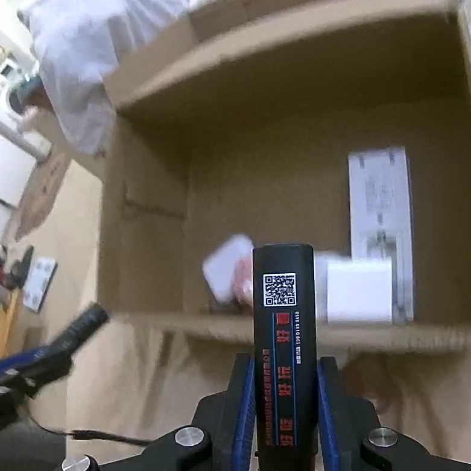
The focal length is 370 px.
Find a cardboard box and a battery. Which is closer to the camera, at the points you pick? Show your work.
Cardboard box: pixel (244, 110), depth ≈ 29.5 cm
Battery: pixel (284, 294), depth ≈ 11.3 cm
Compare the depths: 11.3 < 29.5
Answer: battery
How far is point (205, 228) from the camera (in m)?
0.351
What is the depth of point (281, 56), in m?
0.217
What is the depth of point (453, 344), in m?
0.155
